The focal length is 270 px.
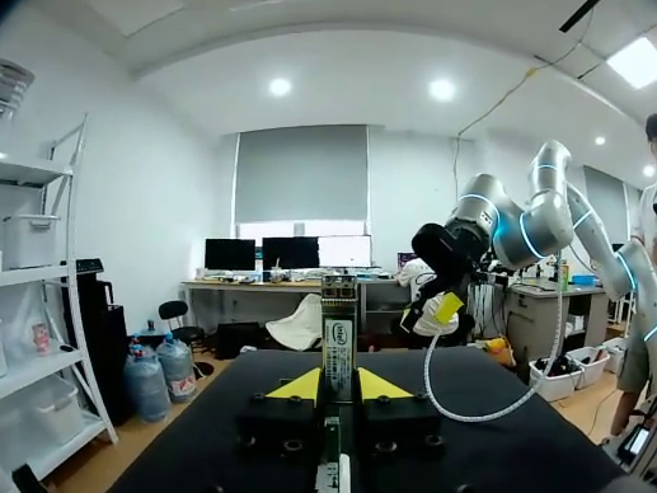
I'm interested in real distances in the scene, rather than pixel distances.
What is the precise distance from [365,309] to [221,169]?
2.509m

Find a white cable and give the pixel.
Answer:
[500, 414]

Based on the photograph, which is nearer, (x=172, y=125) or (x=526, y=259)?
(x=526, y=259)

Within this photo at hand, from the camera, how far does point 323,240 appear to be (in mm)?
2914

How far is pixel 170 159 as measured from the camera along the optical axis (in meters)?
2.286

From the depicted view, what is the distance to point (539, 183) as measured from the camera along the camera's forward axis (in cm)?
43.9

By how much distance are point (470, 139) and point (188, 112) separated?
340.9 cm

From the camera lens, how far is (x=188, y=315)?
98.03 inches

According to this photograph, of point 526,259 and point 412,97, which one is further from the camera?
point 412,97

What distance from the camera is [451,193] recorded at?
291.8 centimetres

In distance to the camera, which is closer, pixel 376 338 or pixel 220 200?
pixel 376 338

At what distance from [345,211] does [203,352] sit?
2.190 m

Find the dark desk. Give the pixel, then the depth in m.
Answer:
(467, 441), 0.278 m

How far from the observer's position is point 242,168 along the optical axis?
319.7cm

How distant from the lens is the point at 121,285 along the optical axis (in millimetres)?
1608

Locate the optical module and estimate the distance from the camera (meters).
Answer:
[341, 330], 0.112 meters

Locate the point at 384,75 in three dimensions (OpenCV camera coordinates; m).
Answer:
(0.465, -1.505, 1.957)

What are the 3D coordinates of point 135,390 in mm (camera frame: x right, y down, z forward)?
(-1163, 814, 1101)

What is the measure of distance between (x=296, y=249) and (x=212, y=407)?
7.959 ft

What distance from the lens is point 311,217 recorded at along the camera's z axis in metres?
3.070
